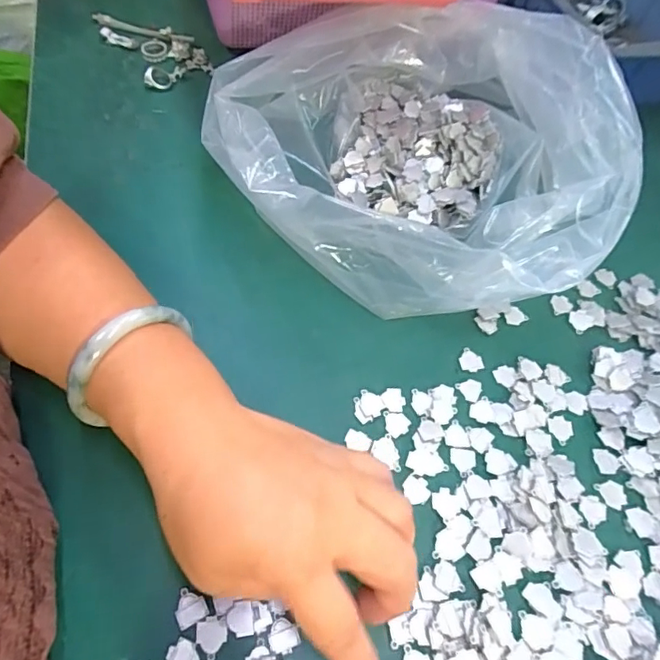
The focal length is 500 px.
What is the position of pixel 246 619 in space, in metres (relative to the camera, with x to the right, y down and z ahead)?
(-0.040, 0.133, 0.244)

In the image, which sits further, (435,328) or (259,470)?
(435,328)

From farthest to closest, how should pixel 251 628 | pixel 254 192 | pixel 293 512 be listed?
pixel 254 192 > pixel 251 628 > pixel 293 512

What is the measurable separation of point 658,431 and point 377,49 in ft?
1.053

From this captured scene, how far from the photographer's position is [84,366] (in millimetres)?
221

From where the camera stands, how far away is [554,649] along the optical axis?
25.8 cm

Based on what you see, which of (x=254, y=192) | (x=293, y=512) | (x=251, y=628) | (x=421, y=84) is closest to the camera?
(x=293, y=512)

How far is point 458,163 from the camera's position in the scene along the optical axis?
35.8 centimetres

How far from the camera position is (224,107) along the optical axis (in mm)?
316

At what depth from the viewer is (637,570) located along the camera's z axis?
0.932 feet

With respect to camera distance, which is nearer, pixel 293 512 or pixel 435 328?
pixel 293 512

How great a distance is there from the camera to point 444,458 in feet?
0.969

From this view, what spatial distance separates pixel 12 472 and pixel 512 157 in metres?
0.359

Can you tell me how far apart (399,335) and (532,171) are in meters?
0.159

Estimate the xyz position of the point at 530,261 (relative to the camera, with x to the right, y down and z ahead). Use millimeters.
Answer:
(123, -44, 320)

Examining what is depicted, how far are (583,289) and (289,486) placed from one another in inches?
10.48

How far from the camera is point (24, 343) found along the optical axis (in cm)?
24.1

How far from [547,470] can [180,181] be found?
1.004 feet

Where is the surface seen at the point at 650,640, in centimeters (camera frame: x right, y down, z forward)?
(15.0, 14.5, 26.6)

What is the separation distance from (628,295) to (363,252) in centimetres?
19.9

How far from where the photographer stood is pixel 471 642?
251 mm

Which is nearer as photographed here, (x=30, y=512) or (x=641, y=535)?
(x=30, y=512)

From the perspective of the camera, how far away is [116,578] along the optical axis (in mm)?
243
